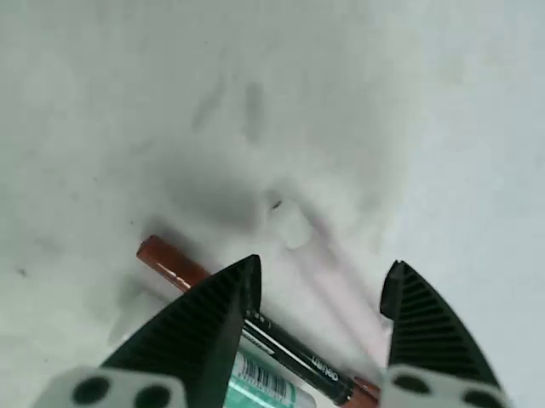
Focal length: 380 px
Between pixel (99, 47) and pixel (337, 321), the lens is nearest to pixel (99, 47).
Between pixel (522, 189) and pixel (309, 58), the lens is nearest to pixel (309, 58).
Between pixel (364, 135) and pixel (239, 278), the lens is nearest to pixel (239, 278).
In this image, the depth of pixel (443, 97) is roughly 138 millimetres.
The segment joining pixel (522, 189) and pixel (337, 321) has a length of 95 millimetres.
